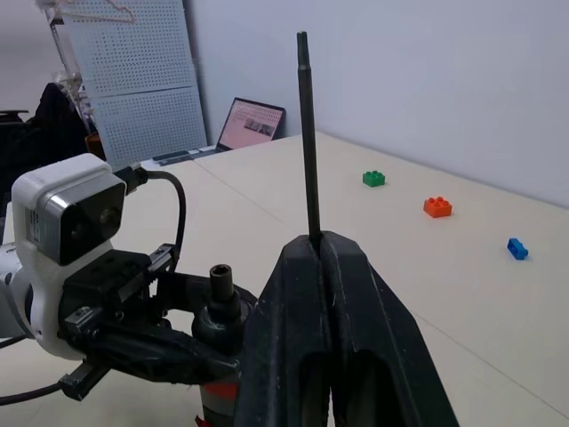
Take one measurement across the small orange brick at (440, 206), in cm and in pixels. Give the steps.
True span ≈ 4.2 cm
Edges: (423, 208), (451, 205)
Span in the image = √((451 − 423)² + (208 − 205)²) = 28 px
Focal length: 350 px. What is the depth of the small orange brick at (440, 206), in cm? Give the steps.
Depth = focal length × true span / span in the image = 350 × 4.2 / 28 = 52.5 cm
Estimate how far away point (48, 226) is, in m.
0.162
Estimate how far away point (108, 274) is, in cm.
19.0
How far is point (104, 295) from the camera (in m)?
0.177
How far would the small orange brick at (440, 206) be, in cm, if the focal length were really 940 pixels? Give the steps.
Depth = focal length × true span / span in the image = 940 × 4.2 / 28 = 141.0 cm
